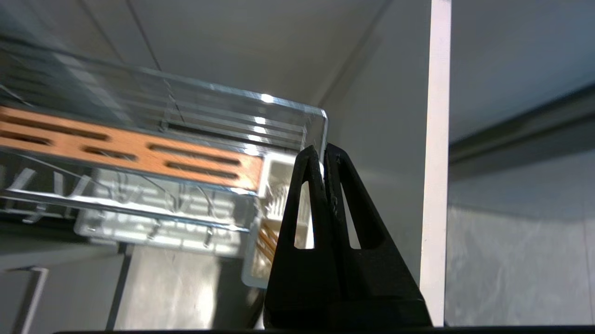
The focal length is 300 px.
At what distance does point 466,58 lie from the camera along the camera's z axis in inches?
17.60

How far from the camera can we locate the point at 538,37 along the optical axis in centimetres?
39.9

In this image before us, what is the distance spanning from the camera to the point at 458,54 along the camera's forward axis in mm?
441
